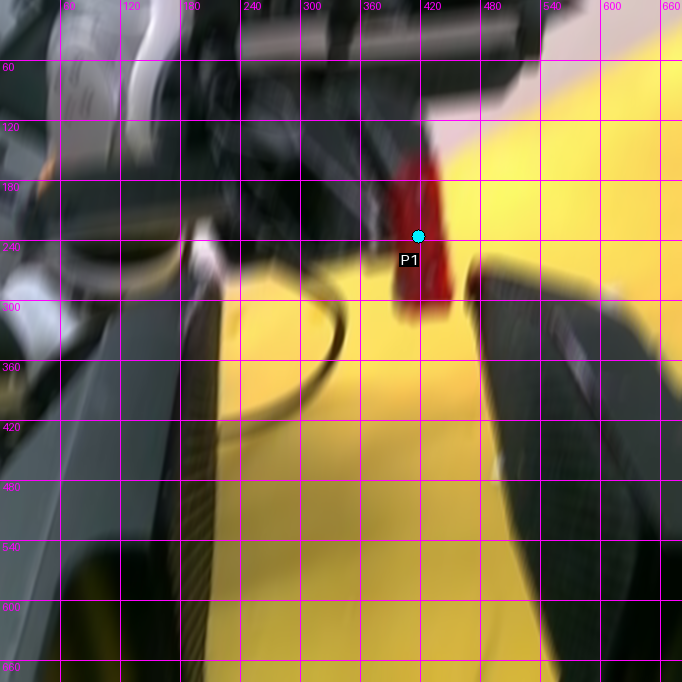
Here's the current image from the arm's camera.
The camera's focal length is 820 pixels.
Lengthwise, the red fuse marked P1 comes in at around 2 centimetres.
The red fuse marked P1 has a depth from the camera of 11 centimetres.
